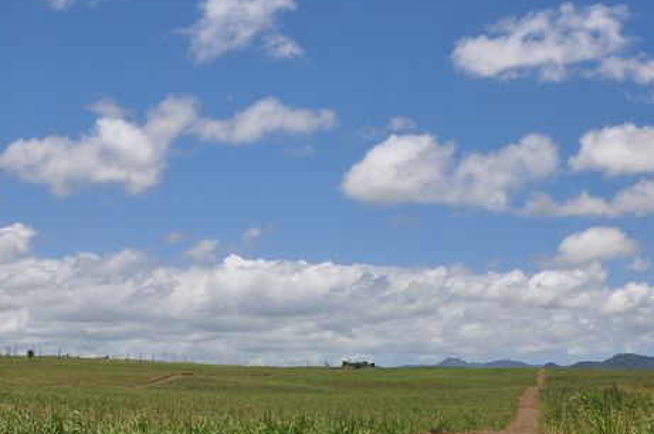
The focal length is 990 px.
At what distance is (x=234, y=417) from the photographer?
2781 cm

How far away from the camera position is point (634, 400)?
86.6 feet

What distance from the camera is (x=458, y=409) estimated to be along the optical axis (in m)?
54.5

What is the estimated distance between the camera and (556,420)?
33.3m

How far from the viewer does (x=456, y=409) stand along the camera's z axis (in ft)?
177

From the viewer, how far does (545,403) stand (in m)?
52.7

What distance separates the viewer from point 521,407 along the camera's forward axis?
68958mm

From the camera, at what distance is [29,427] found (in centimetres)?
1739

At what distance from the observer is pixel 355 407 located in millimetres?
50606
